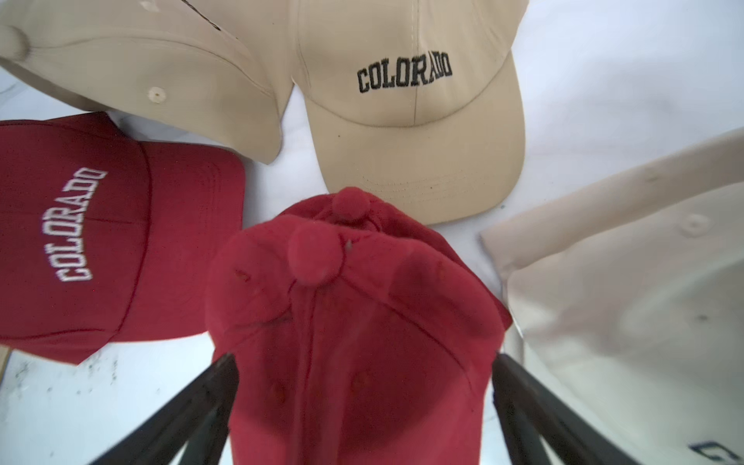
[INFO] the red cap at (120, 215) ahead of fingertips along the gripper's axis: 4.1 in.
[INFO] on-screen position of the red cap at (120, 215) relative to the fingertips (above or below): Above.
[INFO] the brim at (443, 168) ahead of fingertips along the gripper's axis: 5.2 in.
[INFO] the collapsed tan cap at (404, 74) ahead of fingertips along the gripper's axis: 5.1 in.
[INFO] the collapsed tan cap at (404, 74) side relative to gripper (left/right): Right.
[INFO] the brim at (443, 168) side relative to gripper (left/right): Right.
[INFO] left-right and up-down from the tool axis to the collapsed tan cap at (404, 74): Right 1.0 in, up 3.6 in.
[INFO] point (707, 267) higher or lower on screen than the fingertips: Higher.
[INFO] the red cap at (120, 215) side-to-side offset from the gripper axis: Left 6.9 in.
